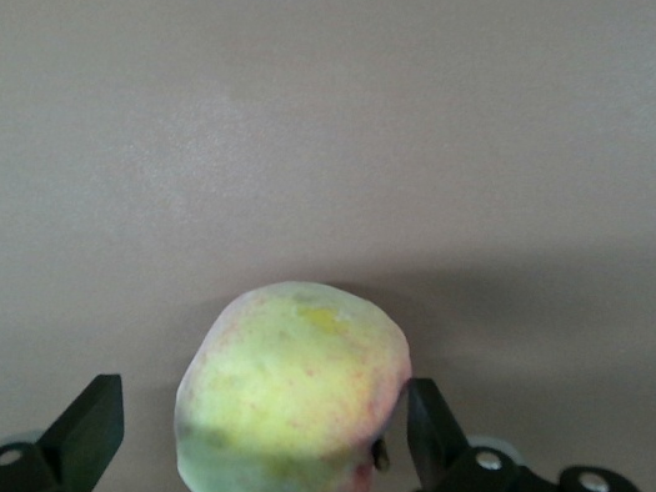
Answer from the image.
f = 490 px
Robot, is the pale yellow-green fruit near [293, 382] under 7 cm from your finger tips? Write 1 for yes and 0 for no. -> 1
